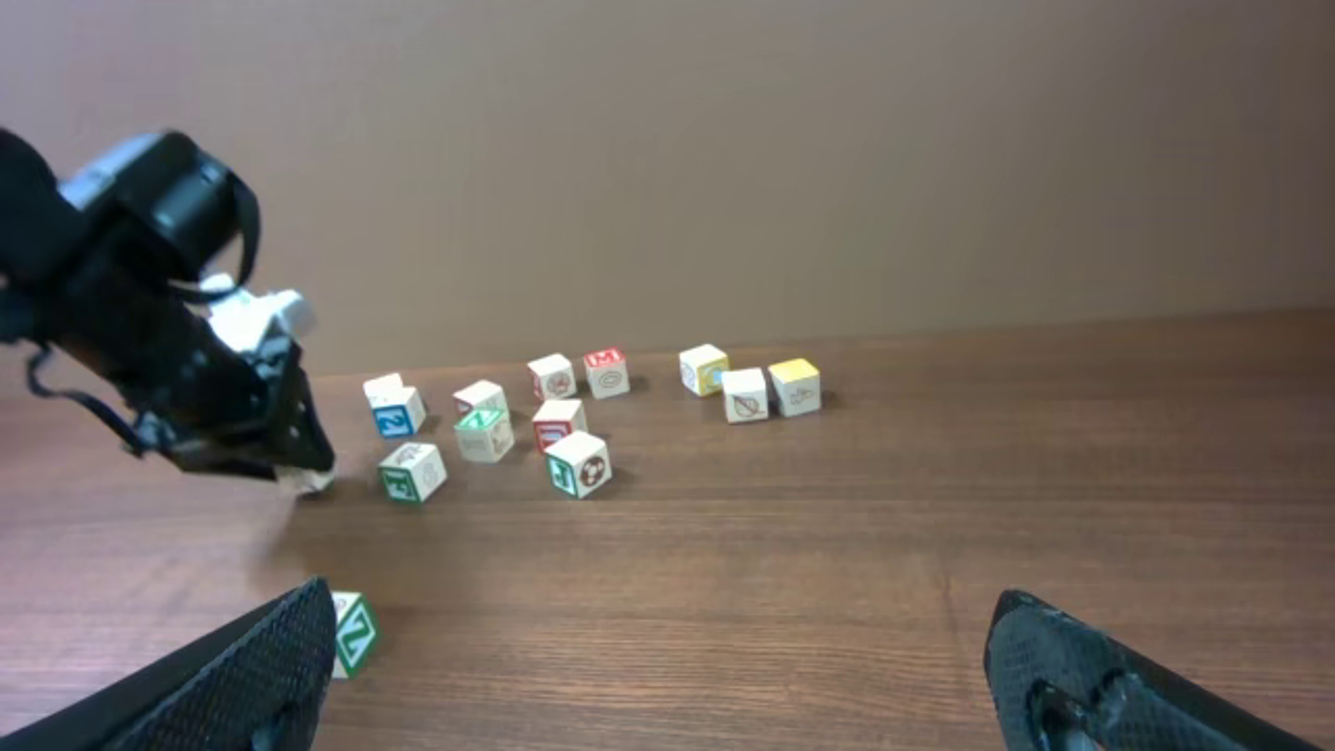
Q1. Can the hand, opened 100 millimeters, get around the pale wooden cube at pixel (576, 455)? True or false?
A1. true

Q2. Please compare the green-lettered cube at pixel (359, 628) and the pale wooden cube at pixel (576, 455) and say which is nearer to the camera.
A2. the green-lettered cube

